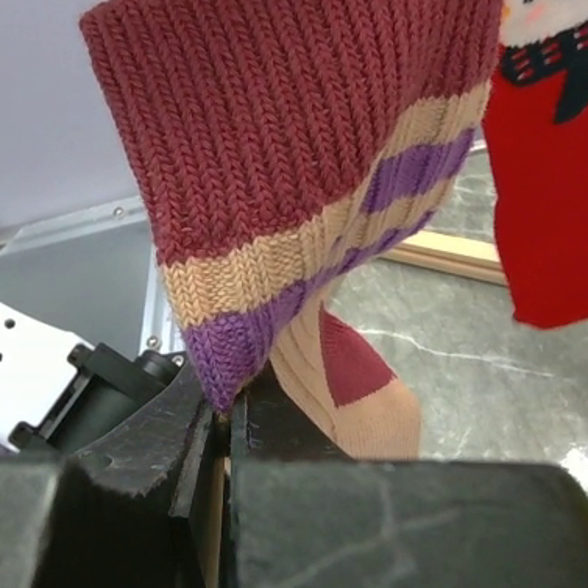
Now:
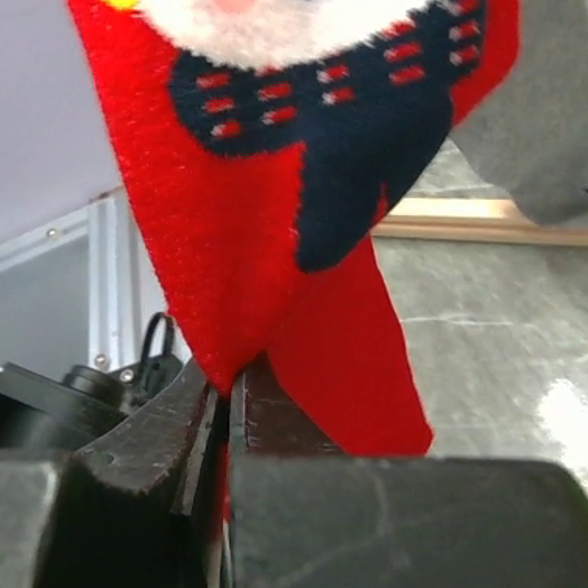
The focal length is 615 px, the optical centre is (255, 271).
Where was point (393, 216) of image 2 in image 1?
[455, 254]
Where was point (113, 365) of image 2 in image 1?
[163, 349]
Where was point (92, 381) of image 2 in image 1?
[161, 366]
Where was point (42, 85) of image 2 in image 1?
hidden
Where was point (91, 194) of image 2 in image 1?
hidden
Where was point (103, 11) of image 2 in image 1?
moved
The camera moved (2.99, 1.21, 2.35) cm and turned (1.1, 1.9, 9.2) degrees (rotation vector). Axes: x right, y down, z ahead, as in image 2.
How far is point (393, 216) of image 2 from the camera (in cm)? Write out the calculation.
In image 1: (455, 254)
Lens distortion: small
With the camera's turn undone = (455, 254) rotated by (-1.1, -1.9, -9.2) degrees = (428, 236)
Parallax in x = 428 - 393 = 35 px
Pixels from centre = 428 - 255 = 173 px
Depth = (focal length * move right - pixels from centre * move ahead) / parallax = (615 * 2.99 - 173 * 2.35) / 35 = (1838.85 - 406.55) / 35 = 1432.3 / 35 = 40.9 cm
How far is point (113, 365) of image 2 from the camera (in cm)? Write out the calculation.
In image 1: (163, 349)
Lens distortion: small
With the camera's turn undone = (163, 349) rotated by (-1.1, -1.9, -9.2) degrees = (157, 377)
Parallax in x = 157 - 113 = 44 px
Pixels from centre = 157 - 255 = -98 px
Depth = (focal length * move right - pixels from centre * move ahead) / parallax = (615 * 2.99 - (-98) * 2.35) / 44 = (1838.85 - (-230.3)) / 44 = 2069.15 / 44 = 47.0 cm
